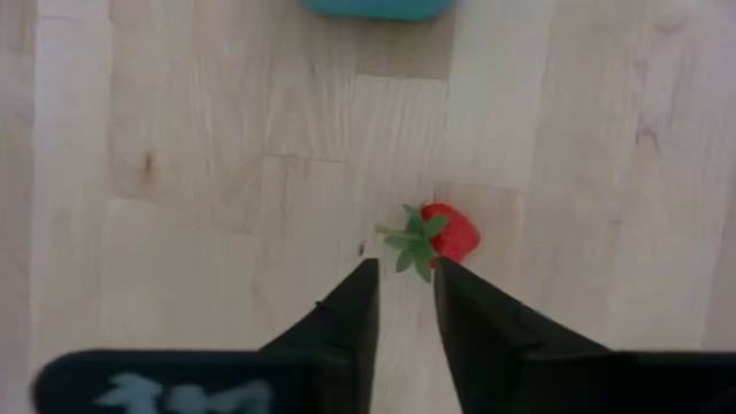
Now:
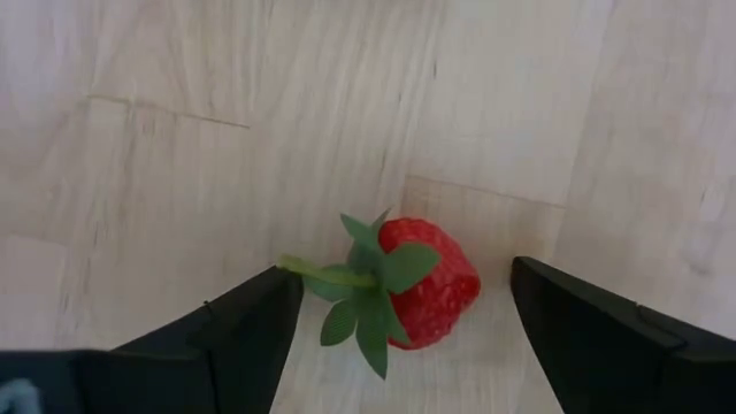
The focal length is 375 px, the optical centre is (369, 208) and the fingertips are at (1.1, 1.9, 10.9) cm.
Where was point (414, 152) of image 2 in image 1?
[438, 169]
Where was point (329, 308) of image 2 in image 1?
[399, 253]
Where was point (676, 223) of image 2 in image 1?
[596, 197]
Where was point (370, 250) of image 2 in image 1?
[418, 220]
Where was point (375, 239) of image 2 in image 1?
[420, 215]
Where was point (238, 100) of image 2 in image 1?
[340, 149]
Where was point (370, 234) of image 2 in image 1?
[417, 212]
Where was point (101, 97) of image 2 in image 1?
[269, 154]
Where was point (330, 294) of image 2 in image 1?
[399, 245]
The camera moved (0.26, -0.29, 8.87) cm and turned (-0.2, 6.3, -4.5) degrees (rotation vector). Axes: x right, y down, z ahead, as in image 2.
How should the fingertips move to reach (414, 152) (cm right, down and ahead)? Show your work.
In image 1: (438, 169)
Lens distortion: small
Without the rotation = (438, 169) rotated by (0.2, -6.3, 4.5) degrees = (399, 172)
Disparity in y = 172 − 152 = 20 px
Pixels from centre = 172 − 208 = -36 px
Depth = (focal length × move down − pixels from centre × move ahead) ÷ disparity = (375 × (-0.29) − (-36) × 8.87) ÷ 20 = (-108.75 − (-319.32)) ÷ 20 = 210.57 ÷ 20 = 10.5 cm
Right of the camera = (x − centre x) × depth ÷ focal length = (414 − 369) × 10.5 ÷ 375 = 1.3 cm
Down from the camera = (y − centre y) × depth ÷ focal length = (152 − 208) × 10.5 ÷ 375 = -1.6 cm
Offset = (right, down, depth) − fingertips = (1.3, -1.6, 10.5) − (1.1, 1.9, 10.9) = (0.2, -3.5, -0.4) cm
Is that point where the fingertips would close? no
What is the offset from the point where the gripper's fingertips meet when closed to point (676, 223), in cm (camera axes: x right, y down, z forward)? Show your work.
In image 1: (596, 197)
Lens distortion: small
Without the rotation = (596, 197) rotated by (0.2, -6.3, 4.5) degrees = (543, 212)
Disparity in x = 543 − 676 = -133 px
Pixels from centre = 543 − 369 = 174 px
Depth = (focal length × move right − pixels from centre × move ahead) ÷ disparity = (375 × 0.26 − 174 × 8.87) ÷ (-133) = (97.5 − 1543.38) ÷ (-133) = -1445.88 ÷ (-133) = 10.9 cm
Right of the camera ≈ 9.1 cm
Down from the camera ≈ 0.4 cm
Offset = (right, down, depth) − fingertips = (9.1, 0.4, 10.9) − (1.1, 1.9, 10.9) = (8.0, -1.5, 0.0) cm
Is that point where the fingertips would close? no
